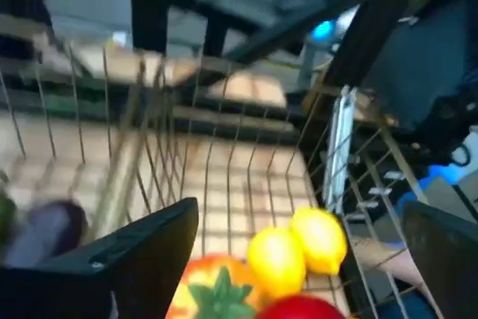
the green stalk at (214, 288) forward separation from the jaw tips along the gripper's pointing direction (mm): 50
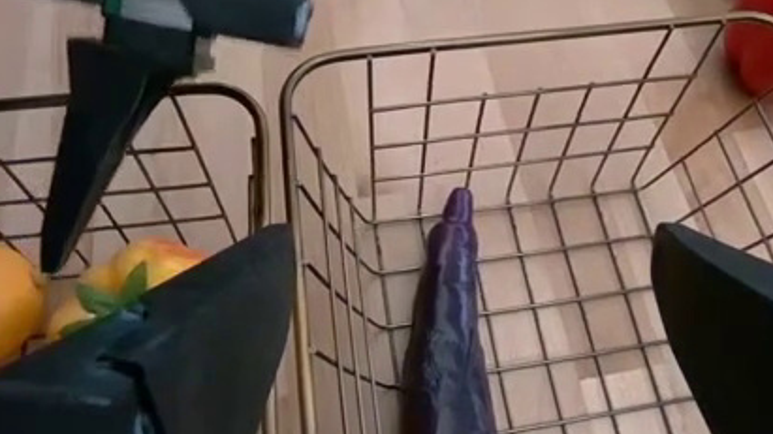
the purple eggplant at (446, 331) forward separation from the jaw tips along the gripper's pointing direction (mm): 132
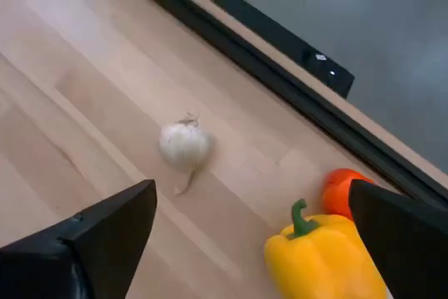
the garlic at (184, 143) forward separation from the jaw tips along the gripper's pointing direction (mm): 120
